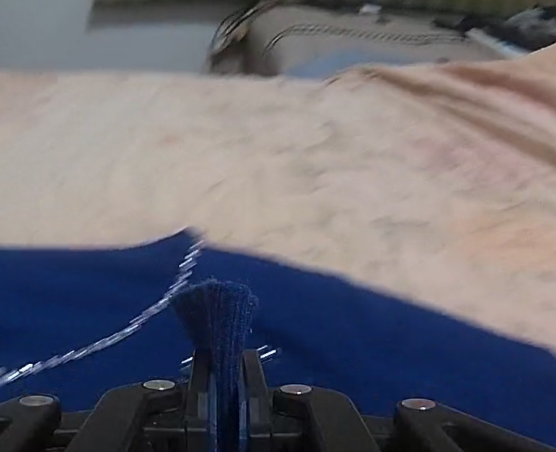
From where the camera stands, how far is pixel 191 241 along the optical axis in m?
0.335

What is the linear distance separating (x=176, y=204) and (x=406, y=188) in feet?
0.571

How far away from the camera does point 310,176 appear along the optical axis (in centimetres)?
44.1

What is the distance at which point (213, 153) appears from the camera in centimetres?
46.7

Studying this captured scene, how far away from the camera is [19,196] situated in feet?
1.275

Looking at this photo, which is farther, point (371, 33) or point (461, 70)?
point (371, 33)

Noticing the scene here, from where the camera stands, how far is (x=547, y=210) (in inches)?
15.89

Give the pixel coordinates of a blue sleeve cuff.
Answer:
(217,319)

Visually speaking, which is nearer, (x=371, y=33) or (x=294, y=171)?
(x=294, y=171)

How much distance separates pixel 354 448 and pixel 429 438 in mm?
12

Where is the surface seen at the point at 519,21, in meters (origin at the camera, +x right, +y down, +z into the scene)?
(0.514, -0.425, 1.060)

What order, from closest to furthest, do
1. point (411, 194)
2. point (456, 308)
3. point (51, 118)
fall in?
point (456, 308), point (411, 194), point (51, 118)

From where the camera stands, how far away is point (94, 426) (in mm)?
79

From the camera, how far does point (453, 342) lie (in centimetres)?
27.5

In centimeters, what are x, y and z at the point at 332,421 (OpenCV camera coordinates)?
(0.9, 3.1, 8.7)

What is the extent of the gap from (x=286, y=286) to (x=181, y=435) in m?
0.216

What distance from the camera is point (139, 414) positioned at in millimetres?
86

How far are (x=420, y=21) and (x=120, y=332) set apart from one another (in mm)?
1281
